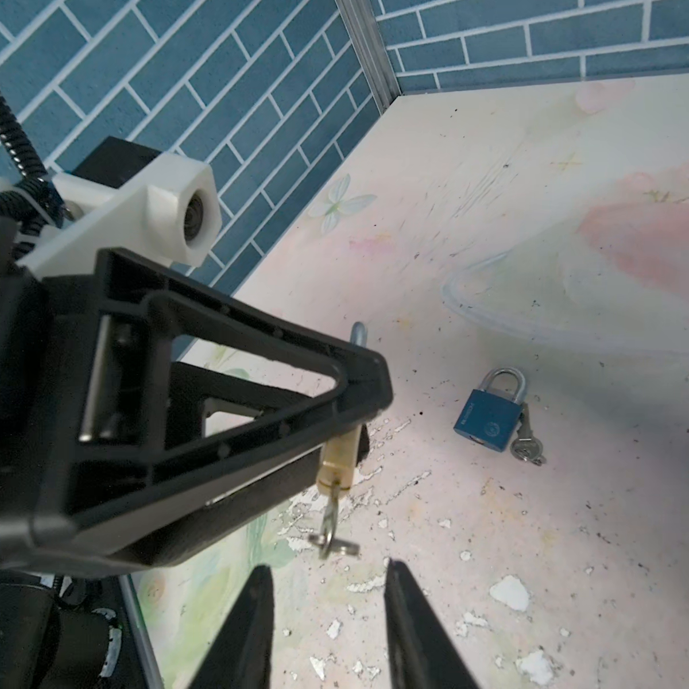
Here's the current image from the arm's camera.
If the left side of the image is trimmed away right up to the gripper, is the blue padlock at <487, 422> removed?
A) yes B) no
B) no
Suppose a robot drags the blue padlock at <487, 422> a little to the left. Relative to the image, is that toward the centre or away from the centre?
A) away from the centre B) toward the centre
B) toward the centre
